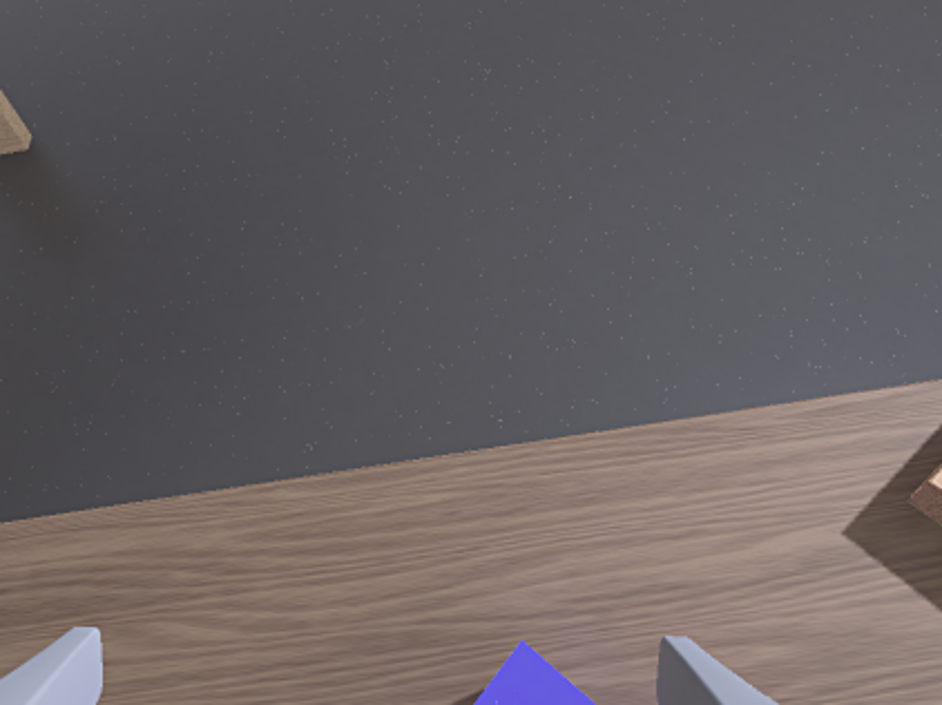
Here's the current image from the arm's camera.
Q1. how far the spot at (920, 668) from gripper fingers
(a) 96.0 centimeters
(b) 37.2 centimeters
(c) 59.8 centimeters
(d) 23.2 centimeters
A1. (b)

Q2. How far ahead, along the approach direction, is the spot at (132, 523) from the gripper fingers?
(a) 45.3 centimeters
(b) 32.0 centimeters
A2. (b)

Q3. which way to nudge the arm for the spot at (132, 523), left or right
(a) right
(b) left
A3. (b)

